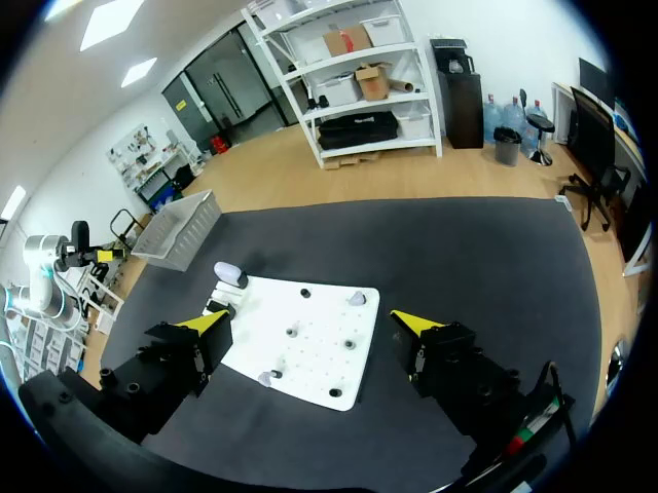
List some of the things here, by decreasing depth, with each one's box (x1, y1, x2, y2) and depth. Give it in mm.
1. black bag: [174, 164, 195, 191], 3694 mm
2. black bag: [319, 111, 398, 150], 1755 mm
3. white metal shelf: [320, 137, 438, 159], 1654 mm
4. white plastic storage box: [392, 103, 432, 140], 1438 mm
5. white plastic storage box: [317, 72, 362, 107], 1403 mm
6. white metal shelf: [303, 91, 428, 121], 1315 mm
7. cardboard box: [355, 63, 391, 101], 1214 mm
8. black coffee machine: [431, 39, 483, 149], 1091 mm
9. white plastic storage box: [133, 190, 221, 271], 661 mm
10. white perforated board: [211, 276, 379, 411], 255 mm

